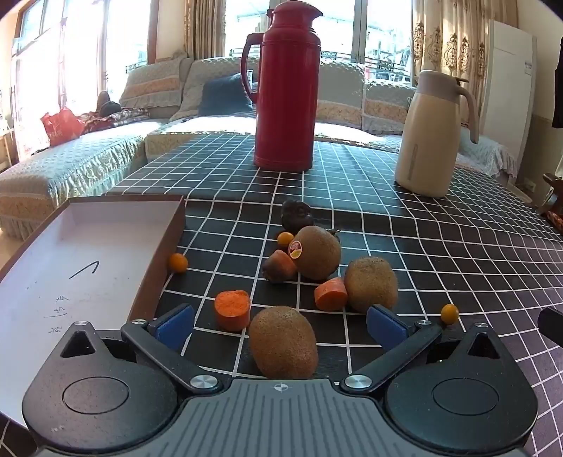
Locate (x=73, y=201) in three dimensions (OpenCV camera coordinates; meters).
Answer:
(-0.328, -0.066, 0.314)

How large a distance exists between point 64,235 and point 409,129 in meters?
0.658

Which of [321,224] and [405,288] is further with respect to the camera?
[321,224]

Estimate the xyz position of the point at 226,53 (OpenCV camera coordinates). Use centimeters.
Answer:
(-50.9, -173.6, 189.4)

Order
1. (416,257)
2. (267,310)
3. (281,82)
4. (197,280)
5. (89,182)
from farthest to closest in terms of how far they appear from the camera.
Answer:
(89,182)
(281,82)
(416,257)
(197,280)
(267,310)

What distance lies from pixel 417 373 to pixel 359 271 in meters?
0.189

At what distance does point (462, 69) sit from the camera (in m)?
1.615

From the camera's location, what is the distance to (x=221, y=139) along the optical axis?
0.793m

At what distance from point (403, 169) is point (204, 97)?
67.33 inches

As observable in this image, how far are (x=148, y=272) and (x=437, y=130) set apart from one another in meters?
0.532

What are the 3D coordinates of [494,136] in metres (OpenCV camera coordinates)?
(1.763, -0.892, 1.503)

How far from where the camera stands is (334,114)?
1.736 metres

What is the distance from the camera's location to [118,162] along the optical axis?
1218 millimetres

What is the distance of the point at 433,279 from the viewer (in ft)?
0.978

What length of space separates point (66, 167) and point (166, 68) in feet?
4.804

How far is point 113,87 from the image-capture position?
214.7cm

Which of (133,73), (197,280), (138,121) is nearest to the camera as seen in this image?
(197,280)

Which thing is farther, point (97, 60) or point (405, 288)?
point (97, 60)

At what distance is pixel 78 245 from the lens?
0.287m

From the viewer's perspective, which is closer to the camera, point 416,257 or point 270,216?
point 416,257

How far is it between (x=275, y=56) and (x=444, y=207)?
45.2 centimetres

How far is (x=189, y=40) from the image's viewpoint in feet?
5.791

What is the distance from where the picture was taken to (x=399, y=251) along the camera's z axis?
1.138 feet
